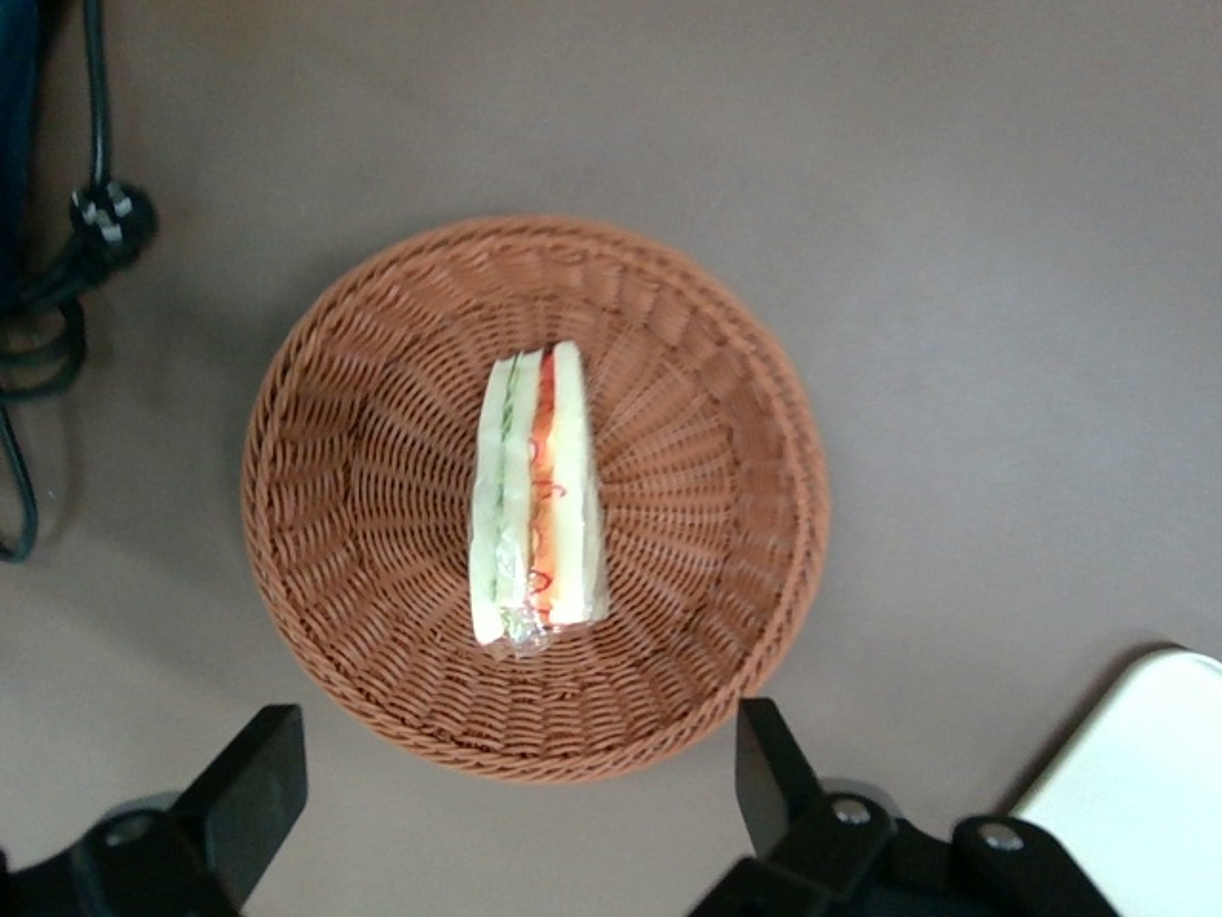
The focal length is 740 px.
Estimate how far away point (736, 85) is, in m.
0.38
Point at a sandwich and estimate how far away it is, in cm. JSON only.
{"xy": [535, 501], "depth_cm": 34.1}
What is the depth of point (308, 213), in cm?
39.4
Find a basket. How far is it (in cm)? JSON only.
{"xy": [363, 478], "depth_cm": 41.3}
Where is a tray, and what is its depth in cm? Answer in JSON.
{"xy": [1148, 765], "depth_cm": 44.4}
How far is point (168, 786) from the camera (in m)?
0.47
